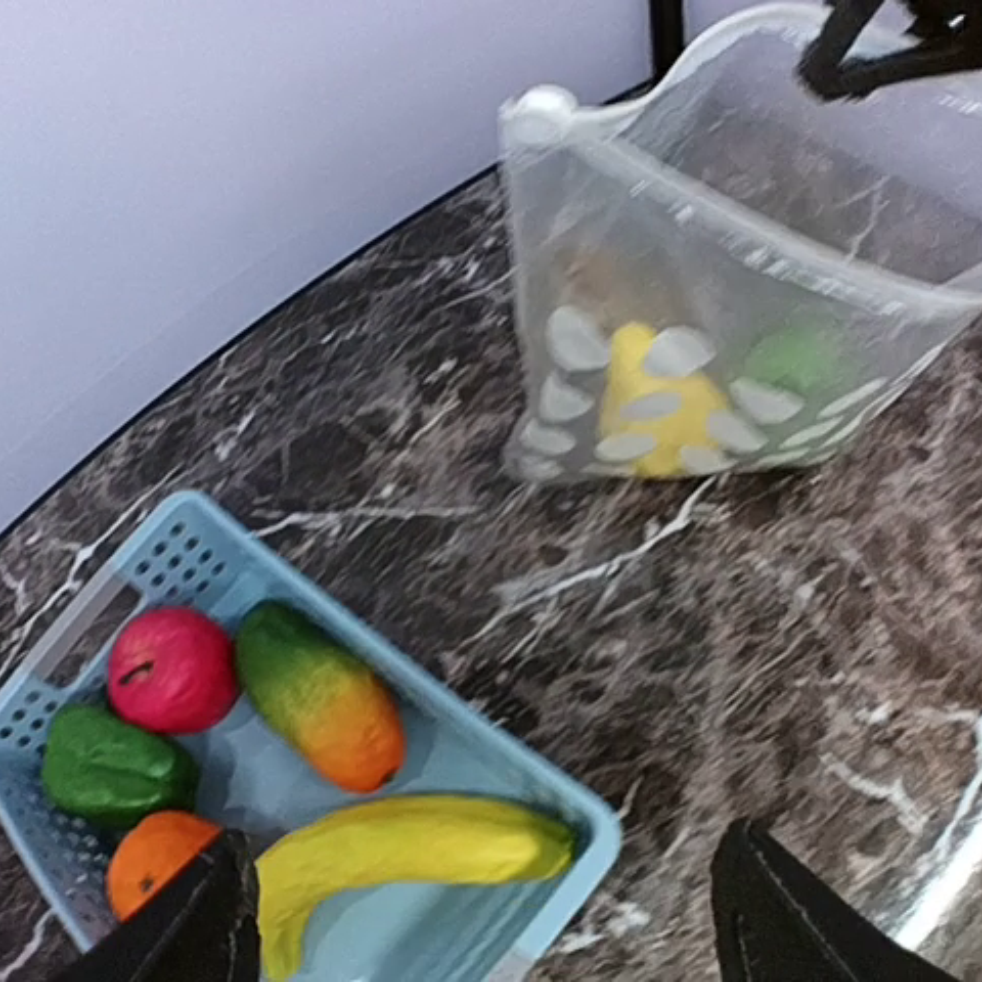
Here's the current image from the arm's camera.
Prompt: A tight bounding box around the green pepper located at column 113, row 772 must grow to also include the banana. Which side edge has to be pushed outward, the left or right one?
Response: right

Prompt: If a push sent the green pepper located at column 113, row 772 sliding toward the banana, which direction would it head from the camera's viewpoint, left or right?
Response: right

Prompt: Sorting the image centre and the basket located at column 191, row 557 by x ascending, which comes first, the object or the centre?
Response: the object

